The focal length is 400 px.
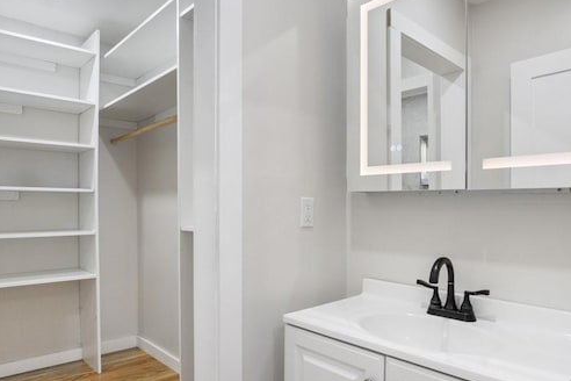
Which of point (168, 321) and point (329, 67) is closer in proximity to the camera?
point (329, 67)

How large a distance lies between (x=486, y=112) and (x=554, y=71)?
201 millimetres

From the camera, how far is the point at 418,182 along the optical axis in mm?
1468

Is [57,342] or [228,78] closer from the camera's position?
[228,78]

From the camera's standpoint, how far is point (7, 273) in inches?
109

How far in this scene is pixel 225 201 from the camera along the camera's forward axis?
1.35 meters

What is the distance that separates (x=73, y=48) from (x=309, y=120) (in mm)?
2005

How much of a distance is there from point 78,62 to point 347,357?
9.44 feet

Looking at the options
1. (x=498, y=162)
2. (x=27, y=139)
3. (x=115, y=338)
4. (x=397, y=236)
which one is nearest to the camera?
(x=498, y=162)

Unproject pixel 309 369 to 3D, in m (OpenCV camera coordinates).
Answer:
(0.08, 0.58, 1.27)

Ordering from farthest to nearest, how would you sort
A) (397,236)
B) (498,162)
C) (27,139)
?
(27,139)
(397,236)
(498,162)

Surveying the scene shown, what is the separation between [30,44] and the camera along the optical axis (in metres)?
2.63

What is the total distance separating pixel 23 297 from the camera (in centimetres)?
283

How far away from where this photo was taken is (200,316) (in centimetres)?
141

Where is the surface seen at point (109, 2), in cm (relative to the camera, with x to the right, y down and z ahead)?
(-116, -123, 264)

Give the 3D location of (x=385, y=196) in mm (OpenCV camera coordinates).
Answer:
(418, 28, 1682)

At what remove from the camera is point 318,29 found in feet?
5.59

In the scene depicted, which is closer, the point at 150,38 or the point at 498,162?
the point at 498,162

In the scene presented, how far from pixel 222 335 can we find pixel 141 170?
237 centimetres

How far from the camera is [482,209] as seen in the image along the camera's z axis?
1408 millimetres

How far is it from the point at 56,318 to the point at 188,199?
5.96 feet

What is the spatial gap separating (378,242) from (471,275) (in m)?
0.39

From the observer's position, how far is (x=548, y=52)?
1222 millimetres
